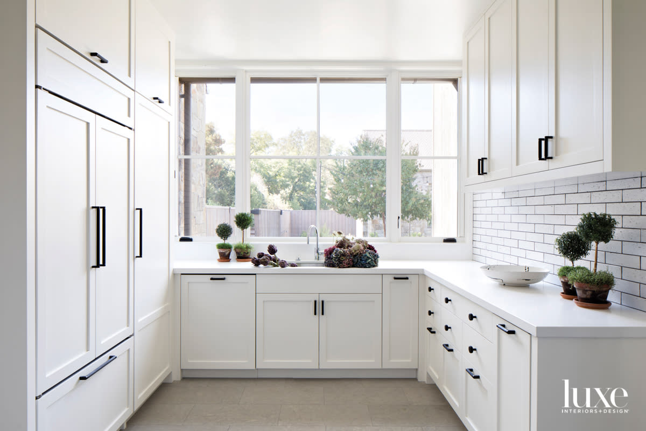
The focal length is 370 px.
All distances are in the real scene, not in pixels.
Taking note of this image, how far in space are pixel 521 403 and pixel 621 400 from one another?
34cm

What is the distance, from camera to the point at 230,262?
126 inches

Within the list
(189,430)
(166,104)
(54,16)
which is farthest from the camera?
(166,104)

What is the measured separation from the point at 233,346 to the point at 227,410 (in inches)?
19.8

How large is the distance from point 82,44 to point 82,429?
1.75m

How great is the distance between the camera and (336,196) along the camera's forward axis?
3.52m

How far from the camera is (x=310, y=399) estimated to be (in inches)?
103

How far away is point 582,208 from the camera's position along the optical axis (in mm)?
2037

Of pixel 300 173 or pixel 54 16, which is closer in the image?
pixel 54 16

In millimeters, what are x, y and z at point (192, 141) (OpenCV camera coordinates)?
(-1224, -689, 3502)

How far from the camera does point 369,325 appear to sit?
2.87 metres

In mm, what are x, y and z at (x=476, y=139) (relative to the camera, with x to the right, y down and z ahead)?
(1065, -530, 2598)

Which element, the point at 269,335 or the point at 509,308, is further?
the point at 269,335

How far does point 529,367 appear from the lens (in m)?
1.42

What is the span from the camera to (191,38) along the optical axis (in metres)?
2.96

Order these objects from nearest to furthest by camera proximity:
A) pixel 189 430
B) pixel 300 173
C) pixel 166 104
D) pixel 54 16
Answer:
pixel 54 16 < pixel 189 430 < pixel 166 104 < pixel 300 173

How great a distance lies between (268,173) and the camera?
11.6 feet

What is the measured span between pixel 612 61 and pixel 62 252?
2286 millimetres

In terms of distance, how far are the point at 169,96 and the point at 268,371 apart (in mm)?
2217

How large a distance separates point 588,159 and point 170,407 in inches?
109

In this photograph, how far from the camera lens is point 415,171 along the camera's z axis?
354 centimetres

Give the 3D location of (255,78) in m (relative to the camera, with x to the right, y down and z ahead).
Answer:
(-0.64, -1.29, 3.54)
